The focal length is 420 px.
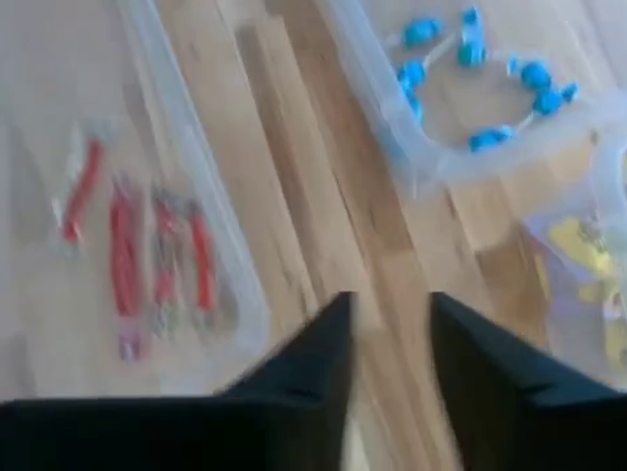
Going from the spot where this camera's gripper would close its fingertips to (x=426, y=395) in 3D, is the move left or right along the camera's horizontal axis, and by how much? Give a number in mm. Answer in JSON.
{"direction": "right", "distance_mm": 66}

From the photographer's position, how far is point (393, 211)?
345 mm

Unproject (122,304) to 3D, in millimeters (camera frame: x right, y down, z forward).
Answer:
(-147, 53, 345)

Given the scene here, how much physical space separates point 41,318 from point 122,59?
0.221 meters

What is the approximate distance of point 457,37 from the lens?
366 mm

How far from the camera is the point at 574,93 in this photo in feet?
1.142

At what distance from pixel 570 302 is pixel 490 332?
0.307 meters

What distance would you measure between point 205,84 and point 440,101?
201mm

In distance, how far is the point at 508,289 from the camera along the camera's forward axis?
0.330 meters

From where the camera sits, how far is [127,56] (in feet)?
1.242

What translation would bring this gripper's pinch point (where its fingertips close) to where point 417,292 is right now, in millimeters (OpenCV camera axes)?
(62, 27, 226)

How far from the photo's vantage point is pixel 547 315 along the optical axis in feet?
1.067

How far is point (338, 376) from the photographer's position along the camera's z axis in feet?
0.227

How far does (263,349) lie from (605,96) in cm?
36.5

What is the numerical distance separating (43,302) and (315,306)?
210 mm

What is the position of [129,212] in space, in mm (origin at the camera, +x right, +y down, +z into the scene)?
(-146, -18, 356)

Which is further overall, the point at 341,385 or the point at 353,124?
the point at 353,124

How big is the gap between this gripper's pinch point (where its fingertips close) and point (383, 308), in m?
0.232

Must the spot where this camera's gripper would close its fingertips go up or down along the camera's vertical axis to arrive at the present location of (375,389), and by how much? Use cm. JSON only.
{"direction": "down", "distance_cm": 10.0}

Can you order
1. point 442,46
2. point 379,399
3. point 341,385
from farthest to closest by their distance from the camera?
1. point 442,46
2. point 379,399
3. point 341,385

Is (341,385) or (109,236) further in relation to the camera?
(109,236)

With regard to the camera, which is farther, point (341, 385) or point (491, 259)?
point (491, 259)

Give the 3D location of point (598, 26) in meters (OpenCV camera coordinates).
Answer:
(0.260, -0.191, 0.360)

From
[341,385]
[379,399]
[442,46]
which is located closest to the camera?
[341,385]

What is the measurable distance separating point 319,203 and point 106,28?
0.241 meters

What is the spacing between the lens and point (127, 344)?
0.340 m

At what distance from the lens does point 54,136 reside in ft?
1.215
